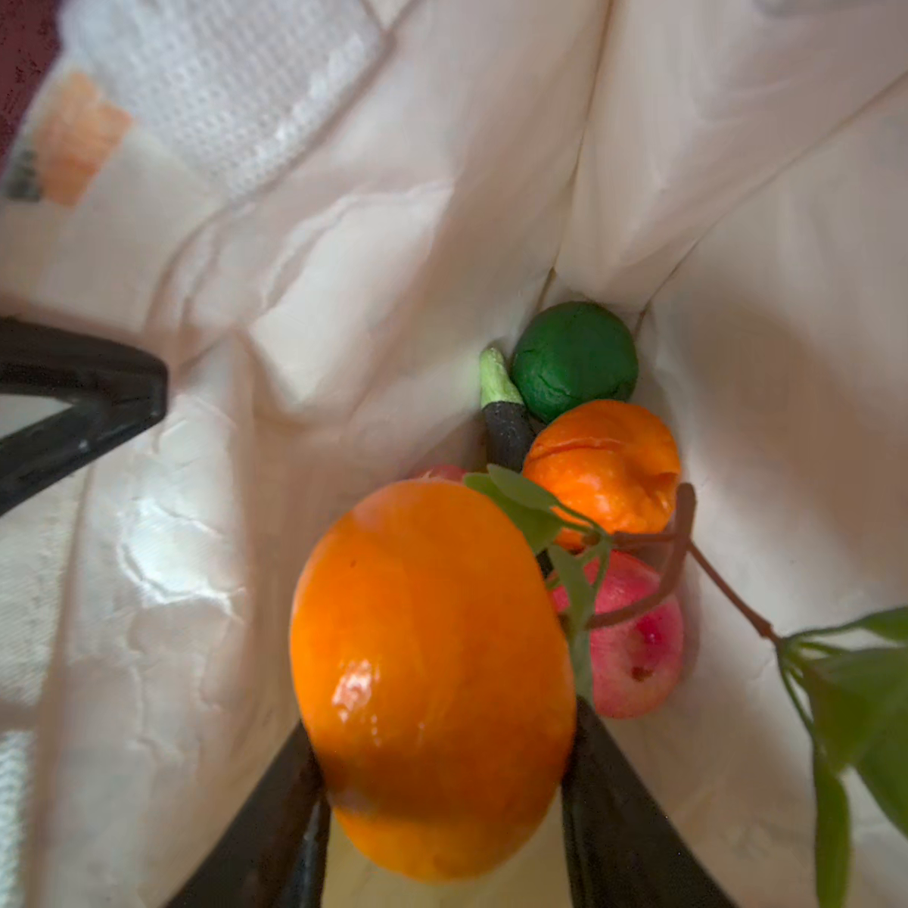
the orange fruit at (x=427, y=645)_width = 0.042 meters
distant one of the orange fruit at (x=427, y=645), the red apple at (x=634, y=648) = the red apple
